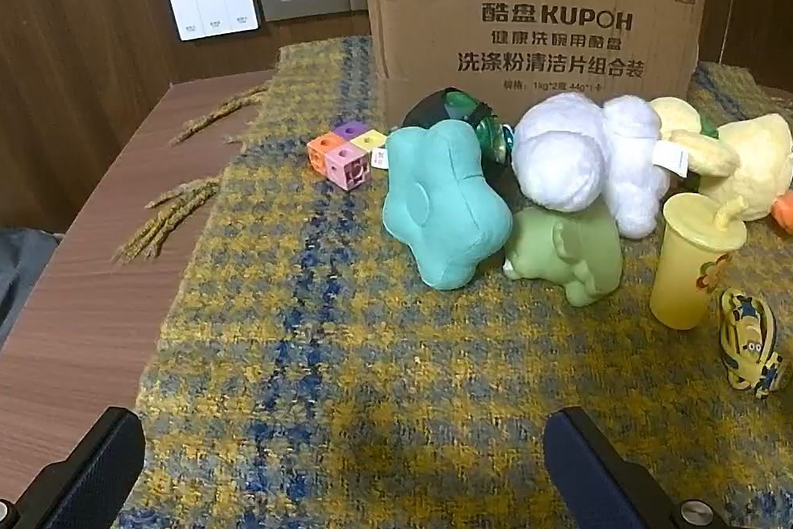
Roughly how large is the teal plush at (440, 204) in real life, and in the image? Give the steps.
True span ≈ 7.6 cm
Edges: (406, 127), (472, 275)
Span in pixels = √((472 - 406)² + (275 - 127)²) = 162 px
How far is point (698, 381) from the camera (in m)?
0.17
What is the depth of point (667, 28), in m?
0.24
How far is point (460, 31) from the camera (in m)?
0.27
